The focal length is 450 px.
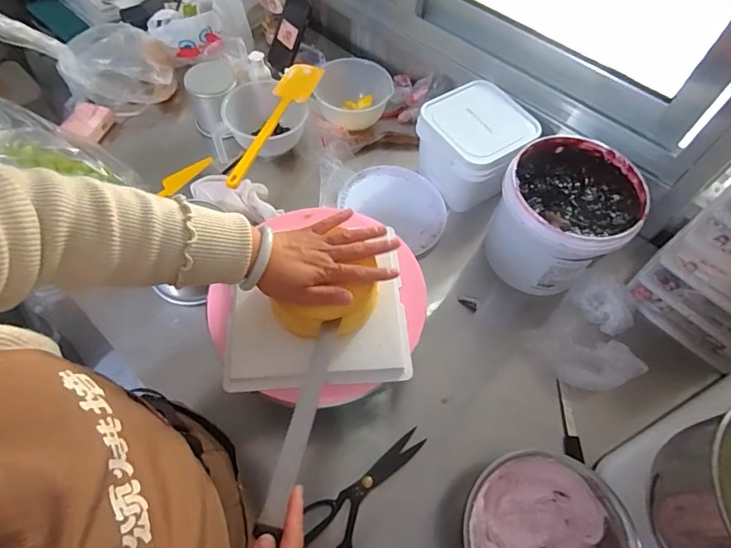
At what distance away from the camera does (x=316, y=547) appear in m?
0.570

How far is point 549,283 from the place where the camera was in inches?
28.59

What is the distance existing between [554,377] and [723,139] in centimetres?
43.3

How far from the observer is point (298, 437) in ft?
1.529

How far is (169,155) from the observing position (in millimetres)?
1027

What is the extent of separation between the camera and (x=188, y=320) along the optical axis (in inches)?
28.09

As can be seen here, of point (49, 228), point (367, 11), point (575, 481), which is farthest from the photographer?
point (367, 11)

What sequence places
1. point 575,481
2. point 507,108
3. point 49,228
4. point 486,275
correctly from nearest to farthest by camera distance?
1. point 49,228
2. point 575,481
3. point 507,108
4. point 486,275

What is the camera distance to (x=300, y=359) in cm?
55.0

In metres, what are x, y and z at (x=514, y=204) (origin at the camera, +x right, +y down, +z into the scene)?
(0.217, -0.101, 0.651)

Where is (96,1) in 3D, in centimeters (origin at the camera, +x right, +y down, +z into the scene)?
(-68.9, -69.7, 114.5)

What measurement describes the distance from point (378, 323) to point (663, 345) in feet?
1.756

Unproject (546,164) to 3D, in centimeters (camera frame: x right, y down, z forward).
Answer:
(28.4, -17.1, 70.2)

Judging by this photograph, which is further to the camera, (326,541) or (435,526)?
(435,526)

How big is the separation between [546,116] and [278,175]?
1.742ft

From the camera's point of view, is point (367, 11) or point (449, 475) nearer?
point (449, 475)

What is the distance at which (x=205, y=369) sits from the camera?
2.316 feet

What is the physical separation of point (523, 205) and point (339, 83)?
0.486 m

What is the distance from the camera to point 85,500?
23.8 cm

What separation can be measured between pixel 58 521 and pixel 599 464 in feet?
2.098

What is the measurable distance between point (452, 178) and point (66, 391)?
70.0cm

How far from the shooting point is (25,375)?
0.888 ft

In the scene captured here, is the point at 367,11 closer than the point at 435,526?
No
